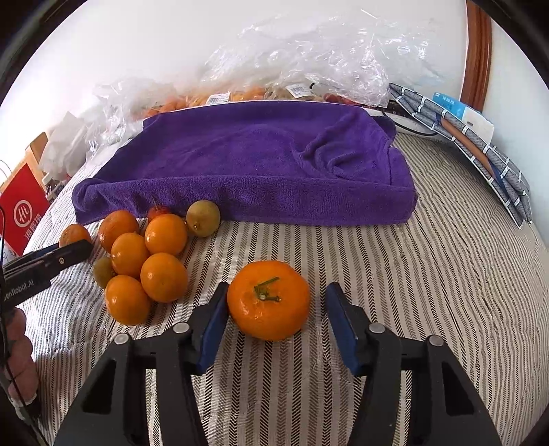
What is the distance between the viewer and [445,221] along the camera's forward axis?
0.522ft

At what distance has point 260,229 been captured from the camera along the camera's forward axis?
16.1 cm

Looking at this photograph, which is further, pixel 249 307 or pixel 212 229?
pixel 212 229

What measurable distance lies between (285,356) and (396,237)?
0.400 feet

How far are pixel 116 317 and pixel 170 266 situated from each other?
0.172ft

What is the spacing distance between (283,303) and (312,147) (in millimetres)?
180

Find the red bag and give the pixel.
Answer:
(22, 213)

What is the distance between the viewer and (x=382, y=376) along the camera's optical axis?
1.89 inches

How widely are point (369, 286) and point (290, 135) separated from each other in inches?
7.68

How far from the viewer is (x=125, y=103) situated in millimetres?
262

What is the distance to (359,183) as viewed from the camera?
5.27 inches

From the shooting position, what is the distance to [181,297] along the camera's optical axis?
125 millimetres

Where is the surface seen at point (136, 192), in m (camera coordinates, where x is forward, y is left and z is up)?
(0.155, 0.127, 0.036)

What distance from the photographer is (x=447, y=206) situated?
0.567 feet

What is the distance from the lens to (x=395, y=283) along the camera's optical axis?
0.412 feet

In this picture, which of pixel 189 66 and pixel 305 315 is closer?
pixel 305 315

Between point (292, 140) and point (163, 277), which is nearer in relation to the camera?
point (163, 277)

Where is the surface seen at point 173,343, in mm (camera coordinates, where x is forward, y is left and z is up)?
(63, 38, -40)
